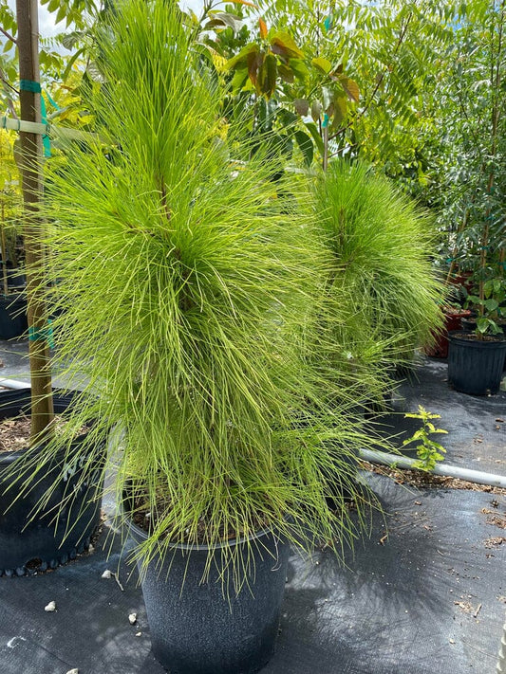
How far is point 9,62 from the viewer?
5.39ft

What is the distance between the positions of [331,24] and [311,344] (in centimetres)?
200

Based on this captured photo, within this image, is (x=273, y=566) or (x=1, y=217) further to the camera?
(x=1, y=217)

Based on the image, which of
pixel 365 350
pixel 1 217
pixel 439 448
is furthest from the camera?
pixel 1 217

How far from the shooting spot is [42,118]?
1.22 metres

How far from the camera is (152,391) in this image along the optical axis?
0.91 metres

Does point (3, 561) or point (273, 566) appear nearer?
point (273, 566)

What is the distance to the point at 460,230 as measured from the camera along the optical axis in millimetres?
3328

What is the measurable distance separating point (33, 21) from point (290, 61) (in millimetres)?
653

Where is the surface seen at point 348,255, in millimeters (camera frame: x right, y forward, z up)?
(355, 1757, 302)

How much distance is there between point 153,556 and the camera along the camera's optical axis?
0.96 metres

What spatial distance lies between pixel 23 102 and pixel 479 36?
2657mm

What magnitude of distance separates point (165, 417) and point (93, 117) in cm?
65

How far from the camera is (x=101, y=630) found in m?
1.21

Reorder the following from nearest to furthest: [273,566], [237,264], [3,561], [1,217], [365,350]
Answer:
[237,264] → [273,566] → [3,561] → [365,350] → [1,217]

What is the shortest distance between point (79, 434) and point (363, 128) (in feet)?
7.24

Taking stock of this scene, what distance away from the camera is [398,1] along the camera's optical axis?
252 cm

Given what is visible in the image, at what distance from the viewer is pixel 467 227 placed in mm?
3133

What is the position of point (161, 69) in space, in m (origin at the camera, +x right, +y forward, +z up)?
(-0.16, 0.84, 0.47)

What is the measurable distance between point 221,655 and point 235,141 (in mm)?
1124

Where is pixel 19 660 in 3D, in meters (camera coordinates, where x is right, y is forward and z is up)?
(-0.55, 1.12, -0.77)

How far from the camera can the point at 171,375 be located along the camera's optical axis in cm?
84

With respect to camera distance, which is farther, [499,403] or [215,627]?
[499,403]
